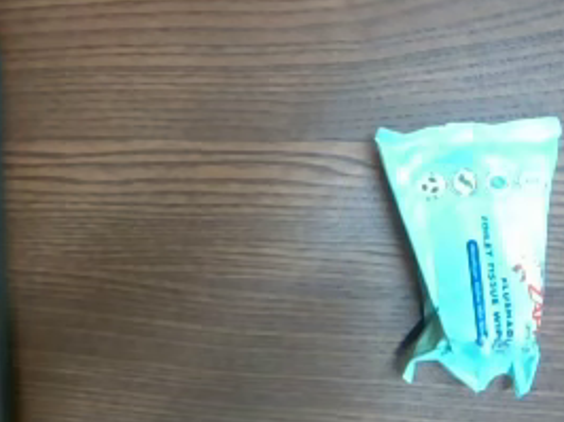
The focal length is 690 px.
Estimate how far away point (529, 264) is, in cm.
31.4
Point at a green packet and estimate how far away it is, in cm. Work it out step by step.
Location: (467, 170)
Opposite edges: (467, 124), (485, 385)
Size in the image = sqrt((485 - 467)^2 + (385 - 124)^2) = 262 px
Real size ≈ 12.4 cm
Distance = focal length * real size / size in the image = 690 * 12.4 / 262 = 32.7 cm
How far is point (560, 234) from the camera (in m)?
0.335
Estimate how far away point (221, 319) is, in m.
0.359
